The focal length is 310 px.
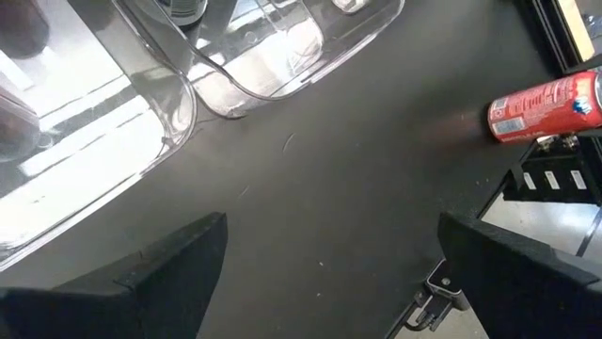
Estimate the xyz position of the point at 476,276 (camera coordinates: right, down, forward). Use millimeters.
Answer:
(45, 27, 79)

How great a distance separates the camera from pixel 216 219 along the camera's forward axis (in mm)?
96

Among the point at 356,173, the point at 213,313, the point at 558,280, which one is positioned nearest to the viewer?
the point at 558,280

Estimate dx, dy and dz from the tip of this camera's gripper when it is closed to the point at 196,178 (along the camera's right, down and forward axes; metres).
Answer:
(-0.104, -0.014, 0.156)

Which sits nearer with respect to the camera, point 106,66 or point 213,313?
point 106,66

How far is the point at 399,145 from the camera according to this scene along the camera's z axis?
0.369m

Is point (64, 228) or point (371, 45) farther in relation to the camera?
point (371, 45)

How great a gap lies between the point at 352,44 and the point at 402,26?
0.285 feet

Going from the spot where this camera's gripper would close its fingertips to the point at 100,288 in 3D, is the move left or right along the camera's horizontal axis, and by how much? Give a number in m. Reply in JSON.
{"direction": "left", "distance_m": 0.048}

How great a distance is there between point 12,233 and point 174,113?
0.461ft

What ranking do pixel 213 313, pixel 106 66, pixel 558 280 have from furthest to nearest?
pixel 213 313, pixel 106 66, pixel 558 280

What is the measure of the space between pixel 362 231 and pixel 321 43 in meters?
0.210

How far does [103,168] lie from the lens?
0.236m

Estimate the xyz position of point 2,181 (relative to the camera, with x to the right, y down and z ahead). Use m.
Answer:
(-0.210, 0.006, 0.210)

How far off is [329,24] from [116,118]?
0.236 metres

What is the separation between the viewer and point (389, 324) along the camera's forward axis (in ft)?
1.138

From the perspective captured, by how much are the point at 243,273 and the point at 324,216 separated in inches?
3.91

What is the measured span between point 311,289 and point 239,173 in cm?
13.7

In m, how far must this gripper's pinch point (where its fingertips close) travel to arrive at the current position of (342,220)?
0.223

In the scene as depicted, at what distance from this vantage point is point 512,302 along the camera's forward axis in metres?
0.070

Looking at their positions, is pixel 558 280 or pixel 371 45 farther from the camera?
pixel 371 45

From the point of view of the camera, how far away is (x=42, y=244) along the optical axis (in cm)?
21.8

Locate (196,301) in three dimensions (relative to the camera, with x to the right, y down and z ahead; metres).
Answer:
(-0.029, 0.035, 0.082)

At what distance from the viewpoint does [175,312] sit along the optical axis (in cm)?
7.1

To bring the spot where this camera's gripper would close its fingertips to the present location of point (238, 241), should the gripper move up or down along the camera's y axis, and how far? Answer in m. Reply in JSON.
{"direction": "down", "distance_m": 0.044}

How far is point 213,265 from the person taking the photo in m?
0.093

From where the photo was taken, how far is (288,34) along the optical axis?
31.2cm
